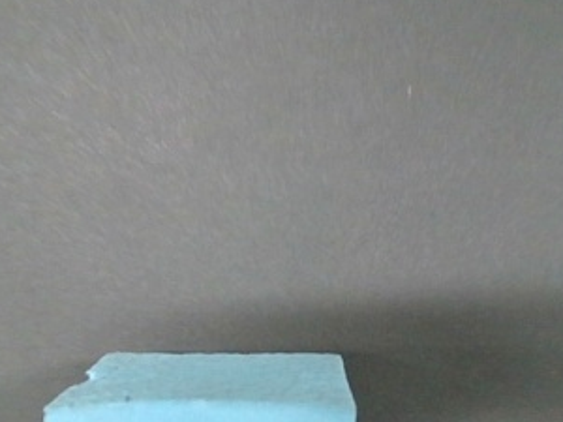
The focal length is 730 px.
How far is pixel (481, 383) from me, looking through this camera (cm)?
~19.7 cm

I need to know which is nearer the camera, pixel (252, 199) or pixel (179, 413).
pixel (179, 413)

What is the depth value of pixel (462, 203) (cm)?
~19.9 cm

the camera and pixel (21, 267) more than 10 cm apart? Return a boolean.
true

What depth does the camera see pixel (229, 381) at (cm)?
~15.1 cm

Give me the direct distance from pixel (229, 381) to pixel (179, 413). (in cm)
~2.1 cm

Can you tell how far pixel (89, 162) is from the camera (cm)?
~20.1 cm

